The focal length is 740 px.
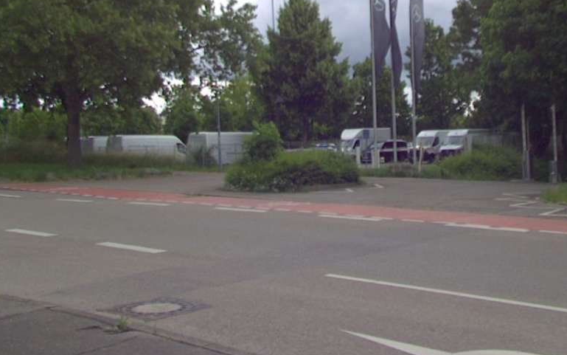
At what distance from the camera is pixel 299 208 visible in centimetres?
1804

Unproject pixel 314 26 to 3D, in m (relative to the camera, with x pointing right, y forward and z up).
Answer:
(1.88, 43.57, 8.80)

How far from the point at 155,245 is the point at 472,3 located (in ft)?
120

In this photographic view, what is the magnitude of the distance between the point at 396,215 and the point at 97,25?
18498 mm

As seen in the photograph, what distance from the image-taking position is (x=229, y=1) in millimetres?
36311

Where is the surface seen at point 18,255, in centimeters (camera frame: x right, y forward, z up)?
(-382, 1091, -110)

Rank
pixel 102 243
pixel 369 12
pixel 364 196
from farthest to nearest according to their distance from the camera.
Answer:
pixel 369 12
pixel 364 196
pixel 102 243

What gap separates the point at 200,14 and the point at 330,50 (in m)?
10.1

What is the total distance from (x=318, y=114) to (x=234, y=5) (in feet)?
31.0

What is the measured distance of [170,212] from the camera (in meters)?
17.2

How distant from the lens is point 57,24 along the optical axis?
28.1 metres

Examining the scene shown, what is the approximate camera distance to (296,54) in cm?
4312

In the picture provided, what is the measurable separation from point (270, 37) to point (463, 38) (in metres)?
11.4

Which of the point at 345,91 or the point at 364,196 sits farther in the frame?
the point at 345,91

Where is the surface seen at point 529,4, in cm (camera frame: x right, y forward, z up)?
(818, 2378, 555)

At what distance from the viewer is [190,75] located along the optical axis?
38030mm

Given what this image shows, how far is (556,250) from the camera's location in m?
10.3

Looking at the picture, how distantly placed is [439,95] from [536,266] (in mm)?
54595

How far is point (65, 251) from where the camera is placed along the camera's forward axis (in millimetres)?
11237

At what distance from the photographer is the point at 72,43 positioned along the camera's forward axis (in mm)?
28291

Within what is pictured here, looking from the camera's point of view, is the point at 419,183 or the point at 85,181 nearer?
the point at 419,183

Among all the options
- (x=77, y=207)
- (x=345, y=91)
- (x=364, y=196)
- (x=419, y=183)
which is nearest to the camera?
(x=77, y=207)
